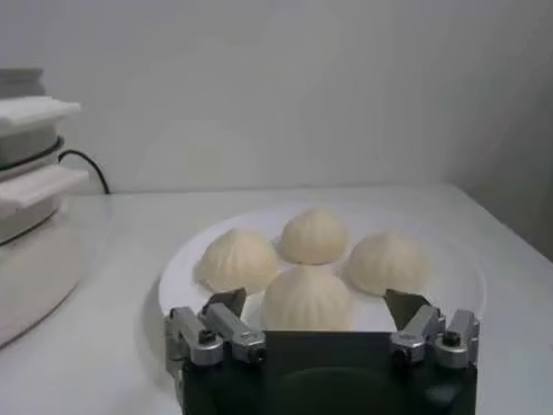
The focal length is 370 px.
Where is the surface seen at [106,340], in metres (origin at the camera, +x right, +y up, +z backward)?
(-0.152, -0.118, -0.337)

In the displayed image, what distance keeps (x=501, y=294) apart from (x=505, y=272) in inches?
2.00

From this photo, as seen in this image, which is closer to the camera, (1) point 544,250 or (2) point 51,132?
(2) point 51,132

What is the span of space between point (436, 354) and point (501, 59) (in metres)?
0.597

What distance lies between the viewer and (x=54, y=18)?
579 mm

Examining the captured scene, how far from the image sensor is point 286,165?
64.9cm

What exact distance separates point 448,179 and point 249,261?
1.468 ft

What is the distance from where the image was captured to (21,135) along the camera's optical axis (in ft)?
1.032

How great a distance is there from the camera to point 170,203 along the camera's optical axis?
0.637 meters

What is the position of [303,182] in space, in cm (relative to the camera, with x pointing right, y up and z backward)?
(4.9, 4.5, -66.2)

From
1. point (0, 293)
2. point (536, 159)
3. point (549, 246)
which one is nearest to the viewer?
point (0, 293)

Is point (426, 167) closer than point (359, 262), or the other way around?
point (359, 262)

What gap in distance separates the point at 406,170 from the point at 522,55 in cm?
25.4

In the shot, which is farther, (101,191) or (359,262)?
(101,191)

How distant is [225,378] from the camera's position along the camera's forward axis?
13.6 centimetres

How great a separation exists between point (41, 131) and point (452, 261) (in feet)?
1.386

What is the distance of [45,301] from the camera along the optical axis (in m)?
0.368

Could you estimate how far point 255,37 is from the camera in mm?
571

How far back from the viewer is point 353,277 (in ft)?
1.236

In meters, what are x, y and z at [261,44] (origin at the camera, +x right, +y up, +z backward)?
(-0.022, 0.252, -0.575)

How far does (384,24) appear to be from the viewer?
555mm

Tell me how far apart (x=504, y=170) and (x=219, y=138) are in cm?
51.1

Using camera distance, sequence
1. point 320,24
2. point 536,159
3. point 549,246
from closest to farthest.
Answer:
point 320,24 → point 536,159 → point 549,246
